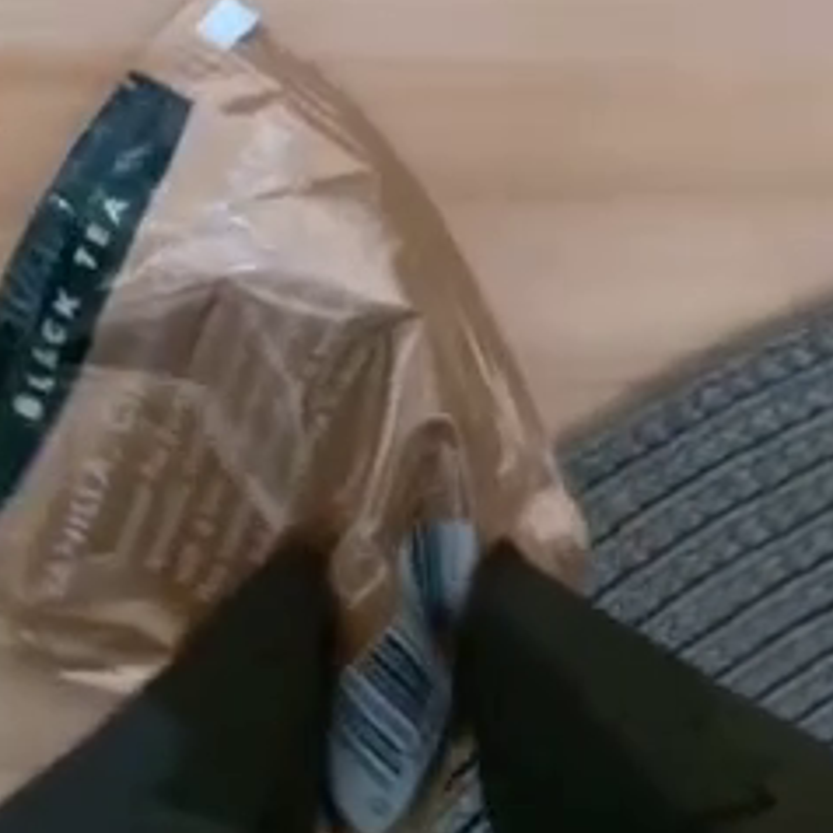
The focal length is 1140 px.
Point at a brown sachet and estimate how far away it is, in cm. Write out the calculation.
Location: (239, 386)
Endpoints: (71, 673), (474, 284)
Size in pixels = sqrt((474 - 71)^2 + (673 - 284)^2) = 560 px
Real size: about 4.9 cm
Distance = focal length * real size / size in pixels = 1140 * 4.9 / 560 = 10.0 cm
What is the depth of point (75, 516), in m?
0.094
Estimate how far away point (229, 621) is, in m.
0.086
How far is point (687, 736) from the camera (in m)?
0.068
